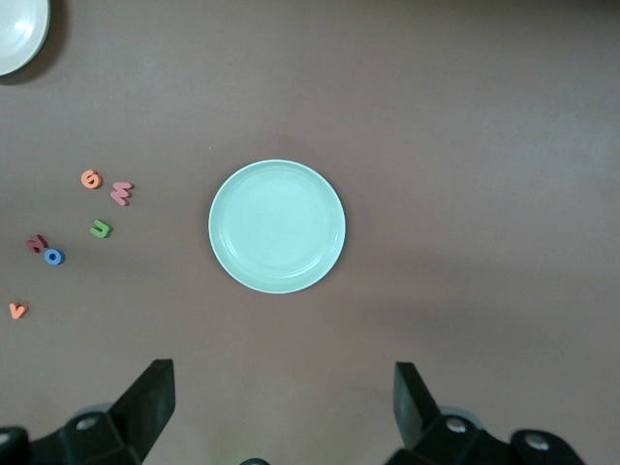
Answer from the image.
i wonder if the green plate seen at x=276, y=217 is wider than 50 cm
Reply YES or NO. NO
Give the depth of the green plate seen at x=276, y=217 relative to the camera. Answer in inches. It's 22.2 in away.
